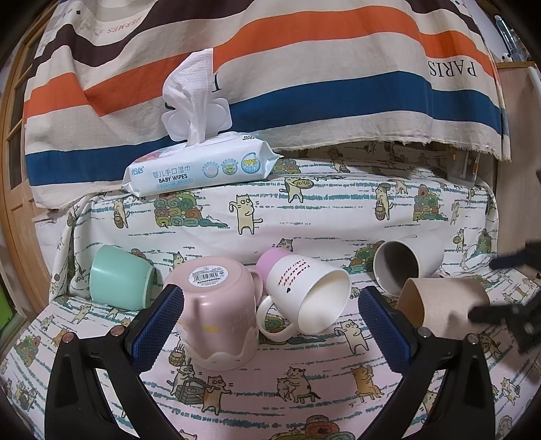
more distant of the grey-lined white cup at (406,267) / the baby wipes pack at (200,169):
the grey-lined white cup
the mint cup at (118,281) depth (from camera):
22.6 cm
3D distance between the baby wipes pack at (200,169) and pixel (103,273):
20.2 cm
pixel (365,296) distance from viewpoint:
10.0 cm
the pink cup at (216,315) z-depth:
14.5 cm
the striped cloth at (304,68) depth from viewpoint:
25.1 cm
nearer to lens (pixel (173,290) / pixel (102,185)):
pixel (173,290)
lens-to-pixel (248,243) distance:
27.2 cm
